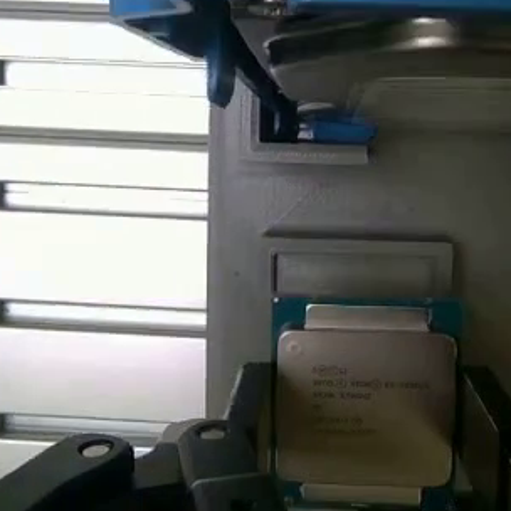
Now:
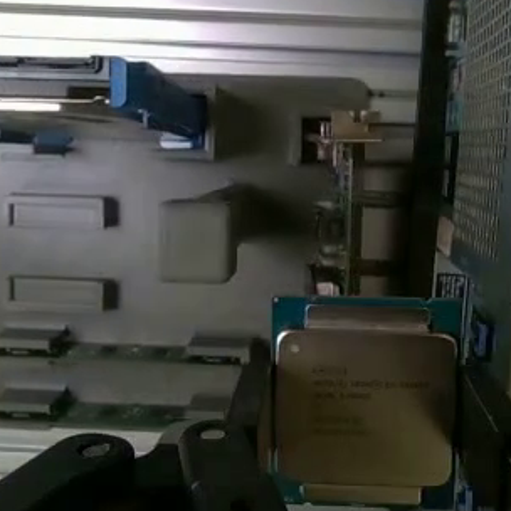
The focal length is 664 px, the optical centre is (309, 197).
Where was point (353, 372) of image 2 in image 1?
moved
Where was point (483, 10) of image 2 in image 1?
out of view
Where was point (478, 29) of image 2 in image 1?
out of view
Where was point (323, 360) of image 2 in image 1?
moved
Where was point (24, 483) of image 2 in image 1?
on the gripper
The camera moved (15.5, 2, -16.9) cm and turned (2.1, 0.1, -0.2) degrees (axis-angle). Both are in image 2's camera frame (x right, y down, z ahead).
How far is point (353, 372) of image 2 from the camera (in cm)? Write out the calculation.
In image 1: it moved, so can't triangulate
Estimated depth ≈ 14.3 cm
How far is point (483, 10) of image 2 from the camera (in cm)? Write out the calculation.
In image 1: out of view, so can't triangulate
Estimated depth ≈ 28.2 cm
